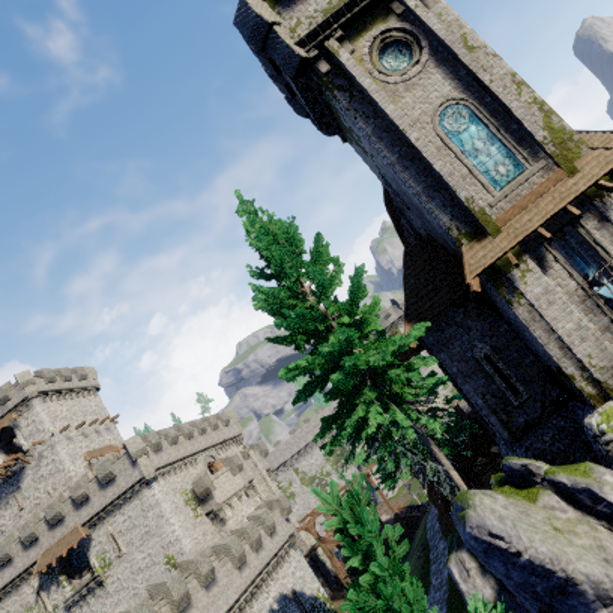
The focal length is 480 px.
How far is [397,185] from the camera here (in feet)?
62.0

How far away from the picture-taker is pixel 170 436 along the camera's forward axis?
2100 inches

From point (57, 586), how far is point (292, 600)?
929 inches

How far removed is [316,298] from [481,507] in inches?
309

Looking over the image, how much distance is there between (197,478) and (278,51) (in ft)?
142

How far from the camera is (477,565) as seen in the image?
20.1 meters

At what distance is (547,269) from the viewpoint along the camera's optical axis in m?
15.2

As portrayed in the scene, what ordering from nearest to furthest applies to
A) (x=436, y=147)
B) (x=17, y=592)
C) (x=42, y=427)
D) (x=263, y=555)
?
(x=436, y=147) < (x=263, y=555) < (x=17, y=592) < (x=42, y=427)

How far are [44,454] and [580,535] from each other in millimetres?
58428

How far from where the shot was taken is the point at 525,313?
50.2ft

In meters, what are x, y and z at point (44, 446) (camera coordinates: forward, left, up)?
(58.69, 27.55, -14.48)

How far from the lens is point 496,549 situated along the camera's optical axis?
13289mm

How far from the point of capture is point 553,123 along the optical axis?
1558cm

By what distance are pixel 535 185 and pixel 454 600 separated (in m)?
26.1

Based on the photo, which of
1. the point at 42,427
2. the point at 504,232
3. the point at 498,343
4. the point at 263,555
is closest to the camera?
the point at 504,232

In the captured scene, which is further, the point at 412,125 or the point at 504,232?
the point at 412,125

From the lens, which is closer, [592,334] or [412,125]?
[592,334]

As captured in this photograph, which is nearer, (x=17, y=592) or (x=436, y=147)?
(x=436, y=147)

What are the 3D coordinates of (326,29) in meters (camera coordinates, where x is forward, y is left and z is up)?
(17.79, -0.84, 10.94)

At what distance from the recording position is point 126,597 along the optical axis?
159ft

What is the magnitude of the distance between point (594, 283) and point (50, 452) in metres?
58.4

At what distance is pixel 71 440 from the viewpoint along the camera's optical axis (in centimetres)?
6008

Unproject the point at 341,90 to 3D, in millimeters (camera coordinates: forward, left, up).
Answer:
(18020, -1450, 8550)
